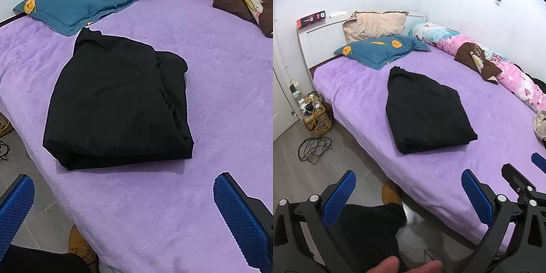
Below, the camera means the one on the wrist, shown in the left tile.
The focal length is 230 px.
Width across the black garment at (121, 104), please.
About 271 millimeters

